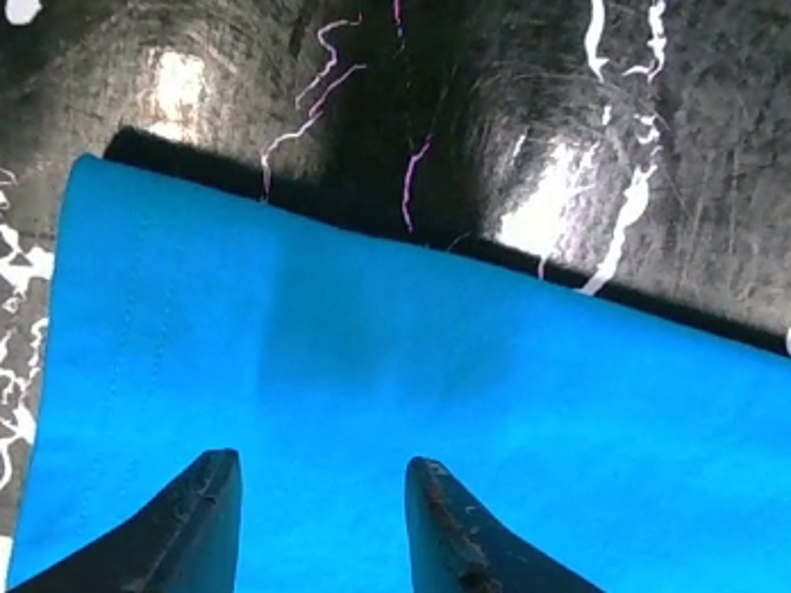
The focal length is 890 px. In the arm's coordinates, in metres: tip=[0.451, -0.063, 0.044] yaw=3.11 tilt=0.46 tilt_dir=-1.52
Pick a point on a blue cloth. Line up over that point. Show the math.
Blue cloth: at (746, 494)
Spot straight below the gripper: (328, 411)
Error right in the picture ≈ 0.084 m
Error up in the picture ≈ -0.016 m
Picture right, in the arm's axes = (cos(yaw), sin(yaw)) = (cos(3.11), sin(3.11)) = (-1.000, 0.032)
Picture up, in the arm's axes = (-sin(yaw), cos(yaw)) = (-0.032, -1.000)
Move = error right * picture right + error up * picture up = 0.084 * (-1.000, 0.032) + (-0.016) * (-0.032, -1.000) = (-0.083, 0.019) m
Target = tip + move = (0.451, -0.063) + (-0.083, 0.019) = (0.368, -0.044) m
Length of the move = sqrt((-0.083)^2 + 0.019^2) = 0.085 m
Already lined up (within 0.02 m)? 0.085 >= 0.02, so no
